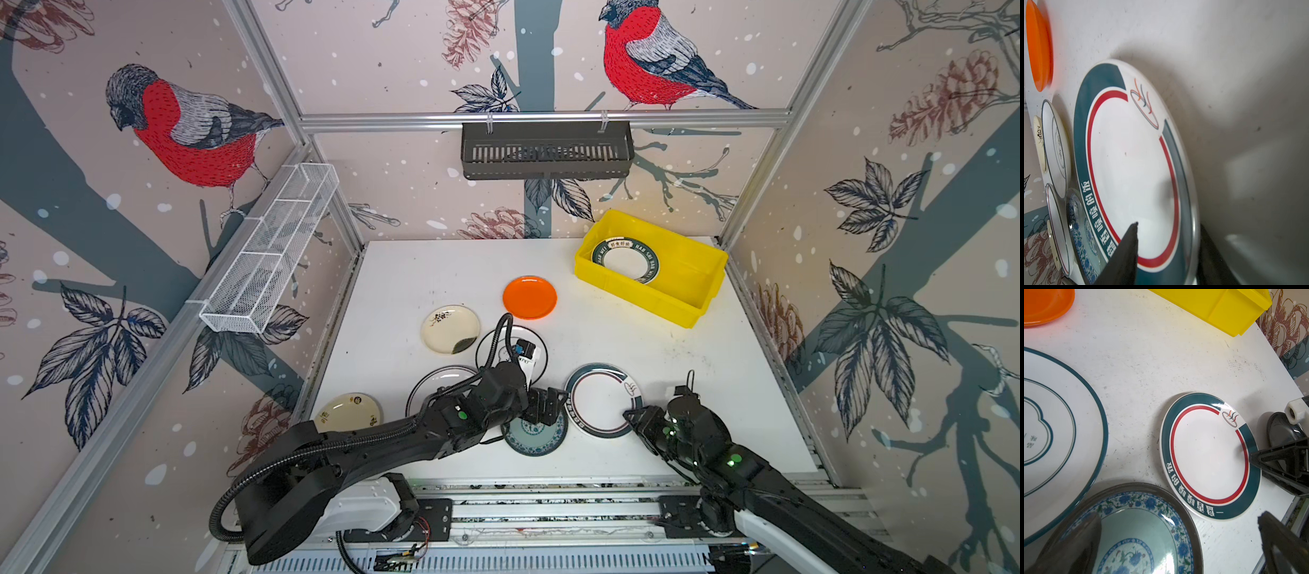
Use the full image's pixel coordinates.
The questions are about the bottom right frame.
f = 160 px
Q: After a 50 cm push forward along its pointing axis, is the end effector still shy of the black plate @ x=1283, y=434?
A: No
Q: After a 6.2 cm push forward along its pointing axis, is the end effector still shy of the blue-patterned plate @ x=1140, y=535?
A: No
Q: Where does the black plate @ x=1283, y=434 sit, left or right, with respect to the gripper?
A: Right
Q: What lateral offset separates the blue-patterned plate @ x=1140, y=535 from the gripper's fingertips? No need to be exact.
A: Left 4 cm
